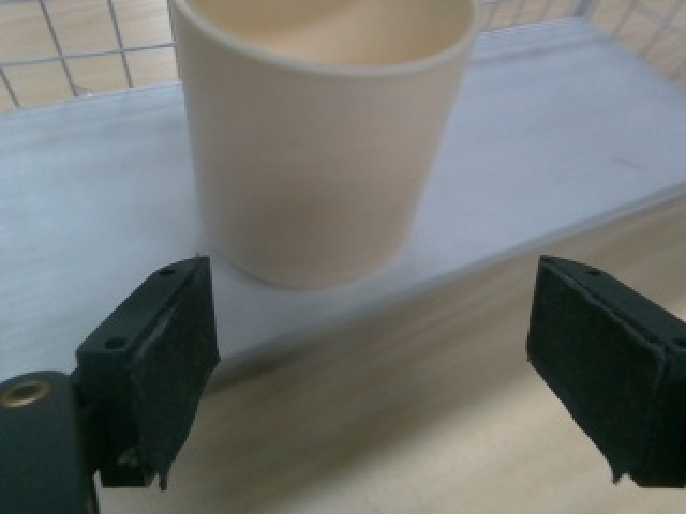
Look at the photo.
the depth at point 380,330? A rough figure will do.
18 centimetres
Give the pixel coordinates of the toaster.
no toaster in view
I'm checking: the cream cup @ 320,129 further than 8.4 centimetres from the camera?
yes
